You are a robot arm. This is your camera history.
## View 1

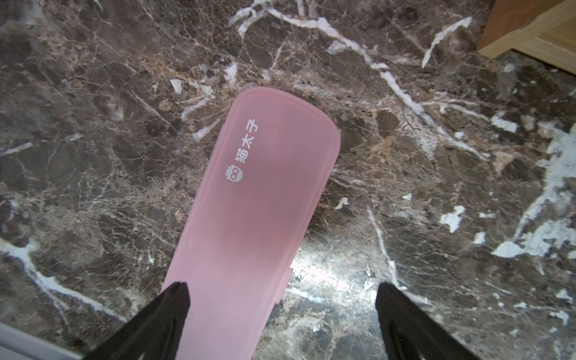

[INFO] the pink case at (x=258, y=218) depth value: 12.8 cm
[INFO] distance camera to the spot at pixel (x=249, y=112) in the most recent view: 12.4 cm
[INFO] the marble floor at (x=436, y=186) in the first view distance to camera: 14.3 cm
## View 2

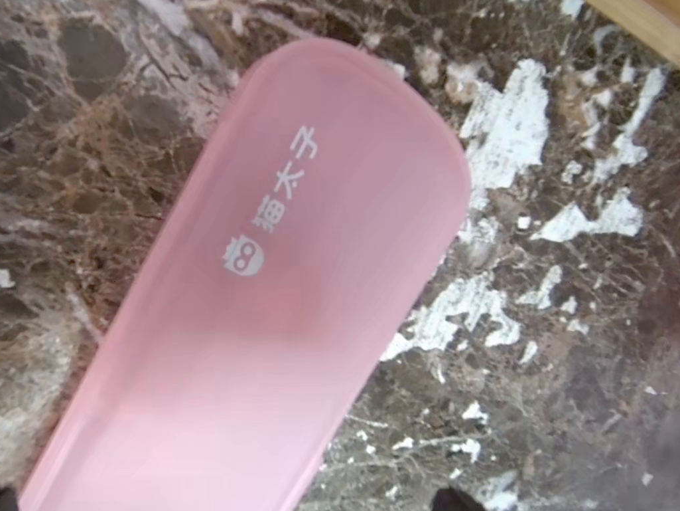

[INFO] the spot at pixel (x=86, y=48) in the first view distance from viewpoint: 14.3 cm
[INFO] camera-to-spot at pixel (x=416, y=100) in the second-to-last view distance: 13.9 cm
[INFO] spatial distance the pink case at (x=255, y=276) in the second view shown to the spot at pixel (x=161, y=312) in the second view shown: 2.7 cm
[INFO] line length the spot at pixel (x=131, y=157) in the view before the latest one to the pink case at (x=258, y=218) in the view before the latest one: 10.5 cm
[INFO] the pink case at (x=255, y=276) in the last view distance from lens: 11.9 cm
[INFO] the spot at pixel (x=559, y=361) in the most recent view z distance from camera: 20.5 cm
